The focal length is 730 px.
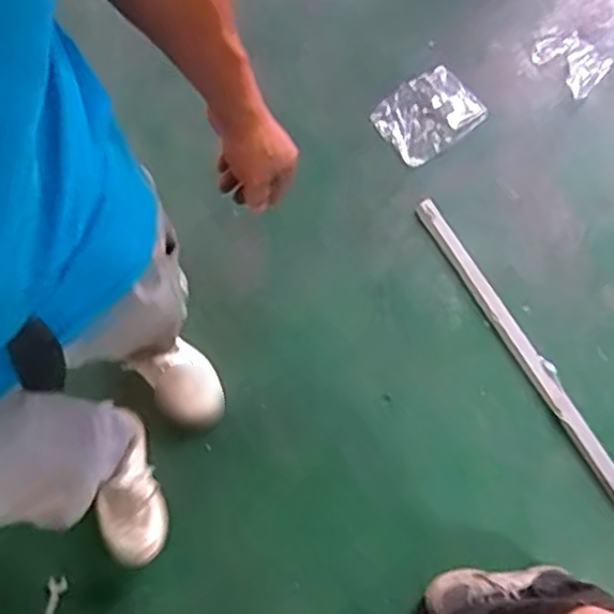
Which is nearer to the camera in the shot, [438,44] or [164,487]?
[164,487]

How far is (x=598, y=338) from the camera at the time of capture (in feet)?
4.59

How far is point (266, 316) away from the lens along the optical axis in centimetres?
142.4

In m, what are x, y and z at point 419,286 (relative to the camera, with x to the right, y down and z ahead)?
(0.225, -0.041, 1.447)

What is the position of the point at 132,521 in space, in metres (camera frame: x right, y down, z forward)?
(-0.289, 0.355, 1.239)

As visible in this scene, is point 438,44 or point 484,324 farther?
point 438,44

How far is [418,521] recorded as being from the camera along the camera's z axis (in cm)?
131.5

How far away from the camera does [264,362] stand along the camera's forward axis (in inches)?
55.15

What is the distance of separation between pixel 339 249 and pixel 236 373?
0.32m

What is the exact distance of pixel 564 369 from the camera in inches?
54.32

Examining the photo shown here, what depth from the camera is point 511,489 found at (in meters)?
1.33

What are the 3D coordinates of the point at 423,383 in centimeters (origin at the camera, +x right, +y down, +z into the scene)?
(22.5, 14.6, 140.2)

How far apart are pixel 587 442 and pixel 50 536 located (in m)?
0.99

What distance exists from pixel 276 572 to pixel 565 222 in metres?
0.88

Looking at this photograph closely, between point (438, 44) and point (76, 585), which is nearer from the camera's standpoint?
point (76, 585)

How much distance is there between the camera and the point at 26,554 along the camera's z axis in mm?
1312

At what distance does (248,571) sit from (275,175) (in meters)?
0.86

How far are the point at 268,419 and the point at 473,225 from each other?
0.56 metres

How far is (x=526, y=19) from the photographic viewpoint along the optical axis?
1.57 meters

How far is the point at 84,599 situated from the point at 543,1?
59.75 inches

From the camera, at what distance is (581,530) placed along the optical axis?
1.30 meters
